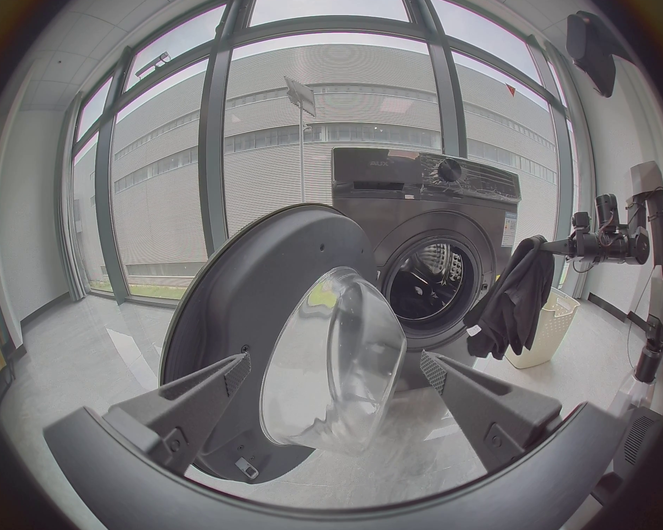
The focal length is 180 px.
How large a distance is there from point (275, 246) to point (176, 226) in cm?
140.5

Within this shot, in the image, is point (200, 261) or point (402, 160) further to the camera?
point (200, 261)

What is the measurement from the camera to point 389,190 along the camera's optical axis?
1.326 ft

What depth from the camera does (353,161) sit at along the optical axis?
0.39 m

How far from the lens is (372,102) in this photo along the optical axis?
2.774 feet

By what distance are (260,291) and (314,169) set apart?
1.02 metres

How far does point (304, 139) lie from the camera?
3.066 feet

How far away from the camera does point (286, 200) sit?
1044 millimetres

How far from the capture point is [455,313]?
52.8 centimetres

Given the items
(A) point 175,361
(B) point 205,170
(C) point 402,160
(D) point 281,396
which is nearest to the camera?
(A) point 175,361

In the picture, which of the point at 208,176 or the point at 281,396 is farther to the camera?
the point at 208,176

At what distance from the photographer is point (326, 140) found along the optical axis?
3.058ft

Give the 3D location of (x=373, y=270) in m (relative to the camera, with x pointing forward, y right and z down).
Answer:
(0.392, 0.091, 0.011)

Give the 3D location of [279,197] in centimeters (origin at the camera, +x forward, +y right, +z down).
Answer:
(103.8, -31.2, -40.6)

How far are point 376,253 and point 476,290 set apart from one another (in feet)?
1.22

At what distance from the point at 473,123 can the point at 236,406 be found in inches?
63.25

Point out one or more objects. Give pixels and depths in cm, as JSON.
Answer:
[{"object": "open door", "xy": [276, 311], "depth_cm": 15.8}]

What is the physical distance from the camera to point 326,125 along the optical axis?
2.963 ft
